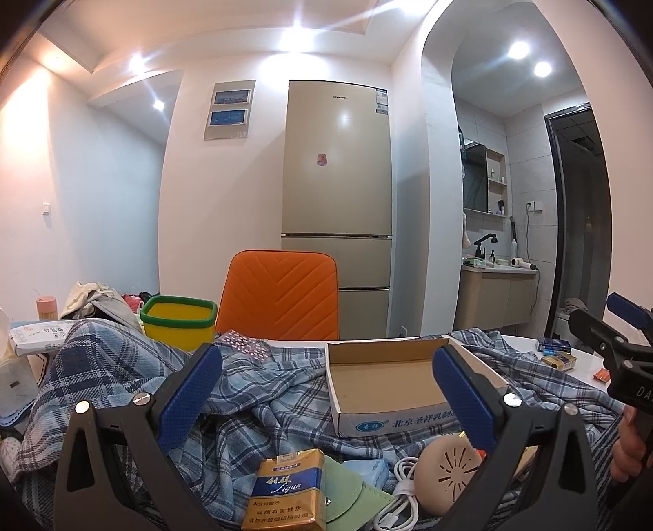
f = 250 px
The camera is separated from pixel x=245, y=96 by 140 centimetres.
The depth of the crumpled blue plaid cloth at pixel x=261, y=392 is 28 centimetres.
Going straight from the yellow bin at pixel x=179, y=322 to the empty open cardboard box at pixel x=391, y=384 covers 34 centimetres.
The real-world distance between pixel x=375, y=324 and the crumpled blue plaid cloth at pixel x=261, y=392 is approximately 99 centimetres.
Comparing pixel x=412, y=456 with the yellow bin at pixel x=179, y=322, the object at greater depth is the yellow bin at pixel x=179, y=322.
The direct distance between the fridge at pixel x=338, y=184 and pixel x=157, y=183 works out to 314 centimetres.
